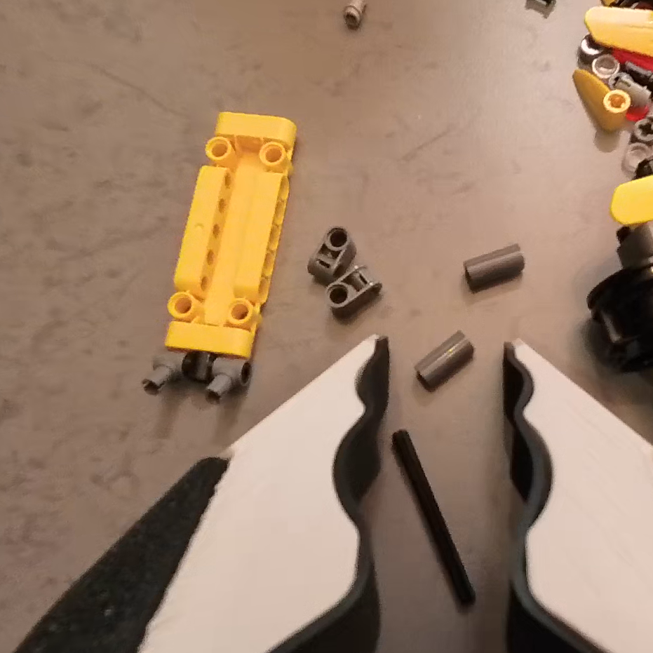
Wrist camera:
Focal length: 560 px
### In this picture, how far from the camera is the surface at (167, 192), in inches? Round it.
8 inches from the camera.

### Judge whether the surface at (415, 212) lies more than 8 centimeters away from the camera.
Yes.

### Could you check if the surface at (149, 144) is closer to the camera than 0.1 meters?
No.

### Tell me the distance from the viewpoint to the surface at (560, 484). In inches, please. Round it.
It's 3 inches away.

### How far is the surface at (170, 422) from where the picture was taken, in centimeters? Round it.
About 17 centimeters from the camera.

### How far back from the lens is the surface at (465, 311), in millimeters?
Roughly 156 millimeters from the viewpoint.

